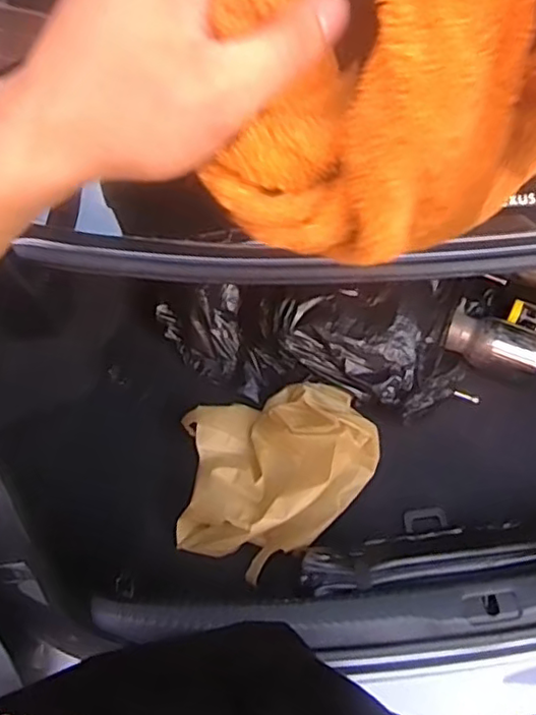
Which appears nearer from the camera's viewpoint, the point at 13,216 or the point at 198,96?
the point at 198,96

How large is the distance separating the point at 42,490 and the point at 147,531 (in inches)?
7.31

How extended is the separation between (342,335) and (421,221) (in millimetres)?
766

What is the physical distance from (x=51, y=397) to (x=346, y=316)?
1.706 ft

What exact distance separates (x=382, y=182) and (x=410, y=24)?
0.05 m

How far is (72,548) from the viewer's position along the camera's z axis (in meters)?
1.01

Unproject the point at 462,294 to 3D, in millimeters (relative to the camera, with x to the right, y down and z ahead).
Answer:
(353, -114, 1172)

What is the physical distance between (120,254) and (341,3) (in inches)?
17.35

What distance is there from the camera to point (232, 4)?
218mm

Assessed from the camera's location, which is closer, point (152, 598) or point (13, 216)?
point (13, 216)

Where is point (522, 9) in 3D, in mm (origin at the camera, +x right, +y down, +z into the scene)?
(86, -118, 222)

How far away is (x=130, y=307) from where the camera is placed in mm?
1168

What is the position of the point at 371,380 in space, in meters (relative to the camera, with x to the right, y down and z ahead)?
(0.172, 0.039, 1.069)

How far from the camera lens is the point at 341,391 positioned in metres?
1.13

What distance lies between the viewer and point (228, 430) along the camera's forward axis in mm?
1032

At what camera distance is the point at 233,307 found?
1162 millimetres

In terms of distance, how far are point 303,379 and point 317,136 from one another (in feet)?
2.94

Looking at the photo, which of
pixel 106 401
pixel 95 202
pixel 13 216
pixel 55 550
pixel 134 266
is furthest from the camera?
pixel 106 401

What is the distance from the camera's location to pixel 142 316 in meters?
1.17

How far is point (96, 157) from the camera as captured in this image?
0.768 feet

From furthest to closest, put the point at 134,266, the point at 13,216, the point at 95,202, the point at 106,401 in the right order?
the point at 106,401
the point at 95,202
the point at 134,266
the point at 13,216

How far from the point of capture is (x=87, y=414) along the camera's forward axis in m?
1.12
